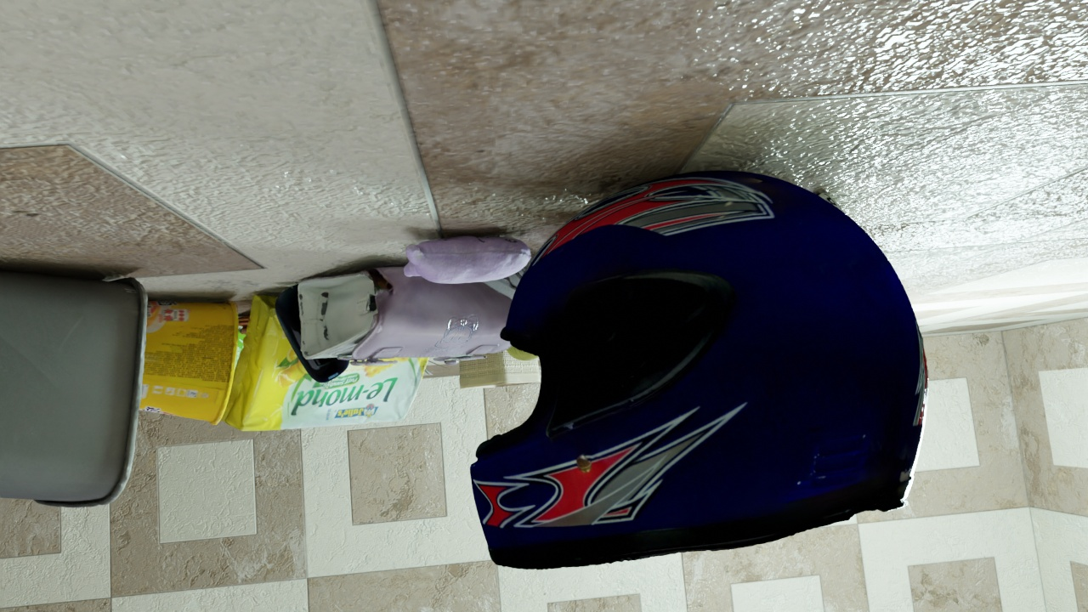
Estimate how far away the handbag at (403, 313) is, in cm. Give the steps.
Opposite edges: (298, 314), (508, 311)
Physical span ≈ 21.5 cm
Span in pixels = √((508 - 298)² + (314 - 311)²) = 210 px
Focal length ≈ 780 px
Depth = focal length · physical span / span in pixels = 780 · 21.5 / 210 = 79.9 cm
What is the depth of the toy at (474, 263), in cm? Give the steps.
Opposite edges: (405, 265), (530, 258)
Physical span ≈ 10.6 cm
Span in pixels = √((530 - 405)² + (265 - 258)²) = 125 px
Depth = focal length · physical span / span in pixels = 780 · 10.6 / 125 = 66.1 cm
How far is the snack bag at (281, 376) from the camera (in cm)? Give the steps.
Opposite edges: (236, 363), (426, 363)
Physical span ≈ 22.3 cm
Span in pixels = 426 - 236 = 190 px
Depth = focal length · physical span / span in pixels = 780 · 22.3 / 190 = 91.5 cm
